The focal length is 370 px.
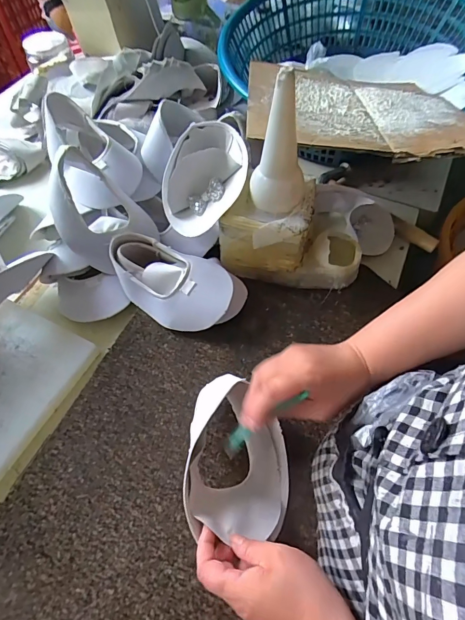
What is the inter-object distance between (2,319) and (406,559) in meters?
0.547

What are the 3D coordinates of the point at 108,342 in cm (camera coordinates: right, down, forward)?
(-17.9, 4.7, 52.9)

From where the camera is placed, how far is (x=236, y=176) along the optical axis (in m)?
0.507

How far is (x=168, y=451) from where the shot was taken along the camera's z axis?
17.31 inches

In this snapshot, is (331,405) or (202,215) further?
(202,215)

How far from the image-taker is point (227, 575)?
0.306 metres

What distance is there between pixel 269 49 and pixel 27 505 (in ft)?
3.198

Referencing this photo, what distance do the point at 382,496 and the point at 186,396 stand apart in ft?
0.939

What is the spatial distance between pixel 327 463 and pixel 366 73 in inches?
32.02

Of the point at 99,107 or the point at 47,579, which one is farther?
the point at 99,107

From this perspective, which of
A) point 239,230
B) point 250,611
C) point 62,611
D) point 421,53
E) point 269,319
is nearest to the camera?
point 250,611

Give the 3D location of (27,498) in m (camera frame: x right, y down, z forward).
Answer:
(-0.233, 0.214, 0.409)

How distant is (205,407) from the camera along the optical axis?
423 mm

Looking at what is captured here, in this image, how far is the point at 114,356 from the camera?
507 mm

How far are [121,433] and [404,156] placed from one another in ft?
1.684

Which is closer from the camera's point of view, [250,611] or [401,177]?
[250,611]

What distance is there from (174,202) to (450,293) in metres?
0.367

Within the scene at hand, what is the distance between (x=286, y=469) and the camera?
1.376ft

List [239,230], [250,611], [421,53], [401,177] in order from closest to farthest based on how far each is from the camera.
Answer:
[250,611]
[239,230]
[401,177]
[421,53]

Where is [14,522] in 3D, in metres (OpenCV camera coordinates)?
(-0.240, 0.234, 0.395)

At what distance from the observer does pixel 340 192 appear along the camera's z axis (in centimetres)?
63.3

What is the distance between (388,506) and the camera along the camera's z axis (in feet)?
0.749

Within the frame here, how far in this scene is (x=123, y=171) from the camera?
562 millimetres
